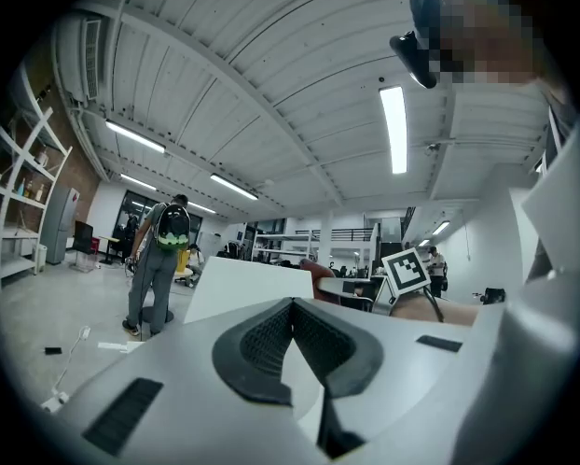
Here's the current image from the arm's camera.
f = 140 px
the surface at column 356, row 178 range from camera: 8.4 feet
the surface at column 267, row 147 camera range: 7.1 feet
3D dist the surface at column 311, row 190 to the surface at column 356, row 178: 3.6 feet
